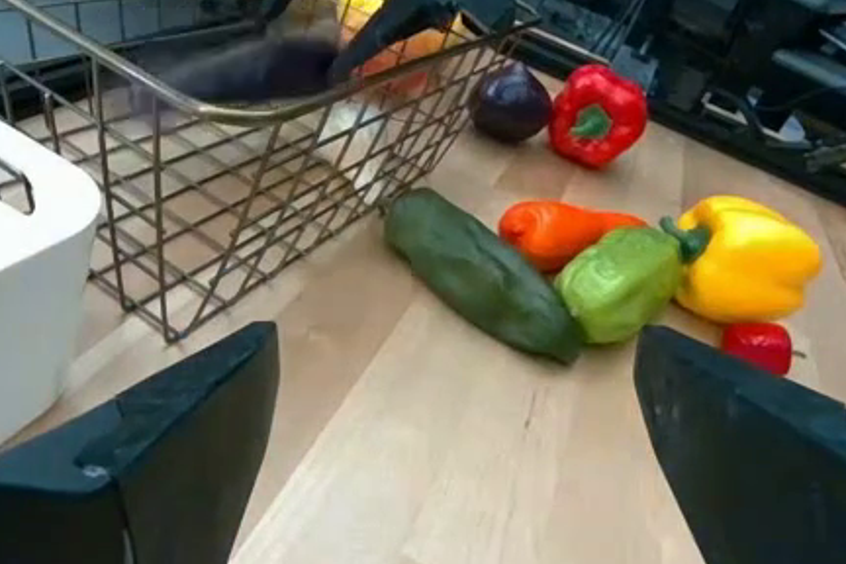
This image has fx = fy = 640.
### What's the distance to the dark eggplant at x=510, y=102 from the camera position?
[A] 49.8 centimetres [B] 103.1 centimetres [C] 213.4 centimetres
[A] 49.8 centimetres

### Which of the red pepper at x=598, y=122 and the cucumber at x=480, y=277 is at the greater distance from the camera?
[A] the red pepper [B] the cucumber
[A] the red pepper

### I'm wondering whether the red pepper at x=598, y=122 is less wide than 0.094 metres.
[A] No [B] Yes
[B] Yes

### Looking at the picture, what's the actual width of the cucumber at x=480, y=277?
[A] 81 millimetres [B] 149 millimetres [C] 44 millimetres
[C] 44 millimetres

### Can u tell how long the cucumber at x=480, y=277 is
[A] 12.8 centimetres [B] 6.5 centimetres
[A] 12.8 centimetres

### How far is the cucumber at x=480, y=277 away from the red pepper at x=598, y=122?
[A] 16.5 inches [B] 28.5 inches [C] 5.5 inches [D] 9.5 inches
[D] 9.5 inches

